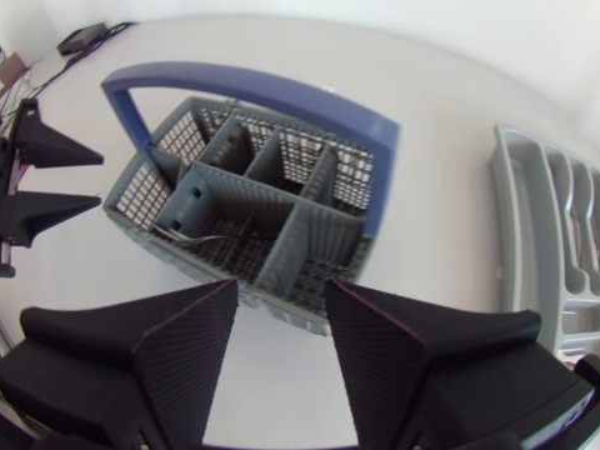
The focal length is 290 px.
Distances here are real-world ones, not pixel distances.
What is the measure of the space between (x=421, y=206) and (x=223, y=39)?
1.808 ft

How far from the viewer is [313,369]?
0.850 feet

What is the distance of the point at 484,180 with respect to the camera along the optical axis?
342mm

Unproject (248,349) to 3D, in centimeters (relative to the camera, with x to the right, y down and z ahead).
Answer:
(-5.2, 12.8, 27.0)

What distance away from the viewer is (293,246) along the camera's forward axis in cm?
22.8

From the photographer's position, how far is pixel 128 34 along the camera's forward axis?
2.083 ft

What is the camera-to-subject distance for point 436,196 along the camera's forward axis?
33.4cm

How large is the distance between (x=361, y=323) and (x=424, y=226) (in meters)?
0.276

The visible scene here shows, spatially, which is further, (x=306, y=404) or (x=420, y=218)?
(x=420, y=218)

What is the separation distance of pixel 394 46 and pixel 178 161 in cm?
51.0

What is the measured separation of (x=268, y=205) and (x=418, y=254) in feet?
0.592

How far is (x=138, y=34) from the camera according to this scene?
618 mm

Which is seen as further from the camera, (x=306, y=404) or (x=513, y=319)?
(x=306, y=404)

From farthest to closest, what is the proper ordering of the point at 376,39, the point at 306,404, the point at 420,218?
the point at 376,39 → the point at 420,218 → the point at 306,404

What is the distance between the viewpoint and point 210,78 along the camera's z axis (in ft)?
0.418

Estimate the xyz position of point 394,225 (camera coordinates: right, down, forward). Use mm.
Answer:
(110, 1, 320)

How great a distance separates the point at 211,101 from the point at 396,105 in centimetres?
29.4

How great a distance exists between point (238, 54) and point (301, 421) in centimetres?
61.3

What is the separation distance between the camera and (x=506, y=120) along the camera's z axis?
394mm

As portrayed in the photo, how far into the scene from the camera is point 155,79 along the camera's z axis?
0.132 metres

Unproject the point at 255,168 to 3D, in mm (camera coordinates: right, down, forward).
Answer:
(-39, -50, 245)

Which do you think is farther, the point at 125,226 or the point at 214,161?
the point at 214,161

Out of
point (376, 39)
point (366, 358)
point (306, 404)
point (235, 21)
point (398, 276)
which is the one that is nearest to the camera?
point (366, 358)
